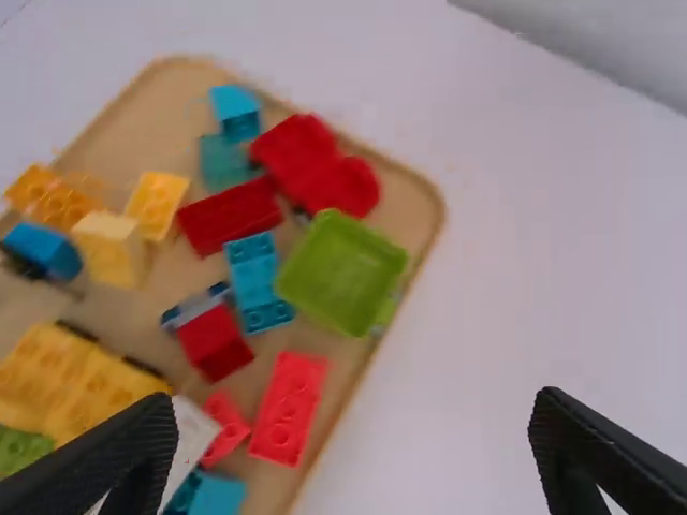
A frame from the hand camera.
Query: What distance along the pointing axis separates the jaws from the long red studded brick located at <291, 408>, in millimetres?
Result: 122 mm
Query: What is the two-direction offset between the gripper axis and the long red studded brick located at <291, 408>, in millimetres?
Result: left: 38 mm, then down: 123 mm
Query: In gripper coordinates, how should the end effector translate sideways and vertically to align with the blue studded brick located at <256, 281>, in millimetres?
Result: left: 64 mm, then down: 61 mm
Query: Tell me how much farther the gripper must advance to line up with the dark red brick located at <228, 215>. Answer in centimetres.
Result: 20.2 cm
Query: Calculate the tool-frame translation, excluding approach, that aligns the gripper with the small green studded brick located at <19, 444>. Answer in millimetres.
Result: left: 189 mm, then down: 124 mm
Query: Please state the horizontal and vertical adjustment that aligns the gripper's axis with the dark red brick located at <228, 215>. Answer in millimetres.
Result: left: 86 mm, then down: 25 mm
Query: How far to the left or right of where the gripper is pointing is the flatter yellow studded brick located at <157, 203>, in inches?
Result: left: 5.4 in
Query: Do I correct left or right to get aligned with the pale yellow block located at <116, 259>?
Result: left
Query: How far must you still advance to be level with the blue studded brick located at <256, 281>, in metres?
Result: 0.173 m
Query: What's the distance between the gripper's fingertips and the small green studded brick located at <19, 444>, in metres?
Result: 0.245 m
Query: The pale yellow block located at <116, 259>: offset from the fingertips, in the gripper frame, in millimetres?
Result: left: 154 mm, then down: 45 mm, then forward: 174 mm
